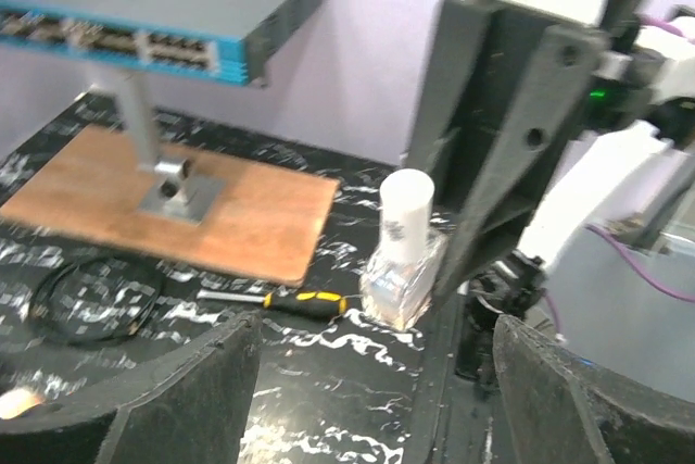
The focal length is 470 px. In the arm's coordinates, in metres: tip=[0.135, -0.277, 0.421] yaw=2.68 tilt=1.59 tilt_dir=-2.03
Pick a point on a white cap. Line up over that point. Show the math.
White cap: pixel (408, 189)
Going straight down, the gripper lands: below the picture
Gap right in the picture ≈ 0.005 m
Gap up in the picture ≈ 0.026 m
Picture right, in the arm's axes = (cos(yaw), sin(yaw)) = (cos(2.68), sin(2.68)) = (-0.895, 0.445)
Picture up, in the arm's axes = (-sin(yaw), cos(yaw)) = (-0.445, -0.895)
Move = gap right * picture right + gap up * picture up = 0.005 * (-0.895, 0.445) + 0.026 * (-0.445, -0.895) = (-0.016, -0.021) m
Goal = tip + move = (0.135, -0.277) + (-0.016, -0.021) = (0.119, -0.298) m
Length of the move = sqrt((-0.016)^2 + (-0.021)^2) = 0.026 m
Lined up before the move (within 0.02 m)? 0.026 >= 0.02, so no
